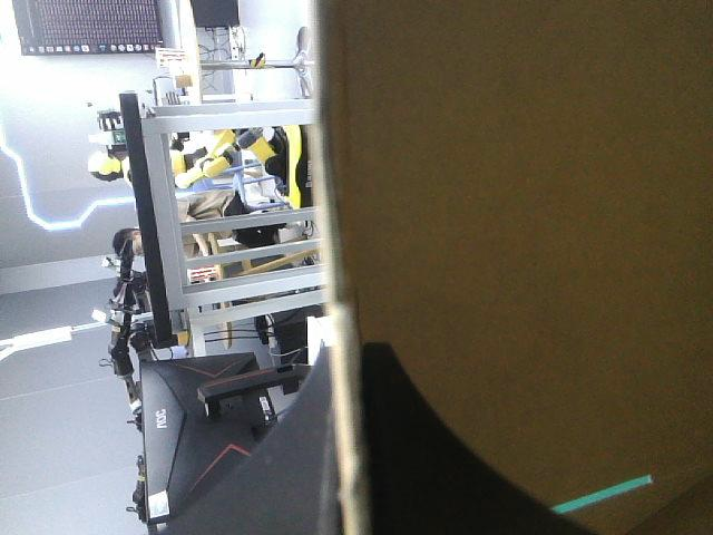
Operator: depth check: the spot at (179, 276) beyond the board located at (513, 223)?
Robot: yep
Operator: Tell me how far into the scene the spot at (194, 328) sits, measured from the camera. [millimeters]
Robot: It's 1749 mm away.
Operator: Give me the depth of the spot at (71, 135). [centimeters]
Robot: About 443.7 cm.
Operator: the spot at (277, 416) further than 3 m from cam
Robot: nope
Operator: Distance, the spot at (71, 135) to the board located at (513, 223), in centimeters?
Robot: Around 491.4 cm, point to point.
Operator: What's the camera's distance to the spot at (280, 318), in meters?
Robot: Around 2.040 m.
